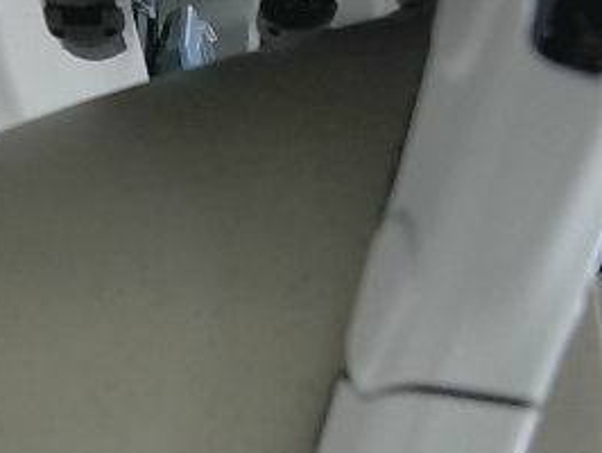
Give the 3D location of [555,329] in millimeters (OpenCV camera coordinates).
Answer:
(20, 8, 88)

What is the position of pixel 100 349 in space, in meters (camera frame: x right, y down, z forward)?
(-0.025, 0.016, 0.132)

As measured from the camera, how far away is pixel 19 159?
0.145 m

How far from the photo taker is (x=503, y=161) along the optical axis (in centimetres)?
8.1

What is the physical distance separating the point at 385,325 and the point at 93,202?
0.057 meters

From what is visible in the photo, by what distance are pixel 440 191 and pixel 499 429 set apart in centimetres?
2.2

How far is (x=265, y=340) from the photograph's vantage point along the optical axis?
0.129m

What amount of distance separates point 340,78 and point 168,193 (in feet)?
0.089

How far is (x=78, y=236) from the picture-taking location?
0.134 metres

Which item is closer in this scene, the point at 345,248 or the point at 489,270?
the point at 489,270

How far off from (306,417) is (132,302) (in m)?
0.026

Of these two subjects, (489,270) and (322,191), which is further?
(322,191)

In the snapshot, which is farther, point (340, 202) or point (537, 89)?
point (340, 202)

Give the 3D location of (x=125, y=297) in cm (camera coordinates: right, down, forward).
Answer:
(-2.2, 0.9, 13.1)

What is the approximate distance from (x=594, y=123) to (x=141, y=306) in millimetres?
69

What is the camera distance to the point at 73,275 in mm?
133

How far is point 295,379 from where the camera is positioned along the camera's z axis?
13.0 centimetres

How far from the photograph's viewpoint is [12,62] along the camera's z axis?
294mm

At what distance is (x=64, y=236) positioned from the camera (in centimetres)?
13.5

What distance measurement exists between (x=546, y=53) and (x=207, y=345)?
6.6 centimetres

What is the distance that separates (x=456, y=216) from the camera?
8.4cm
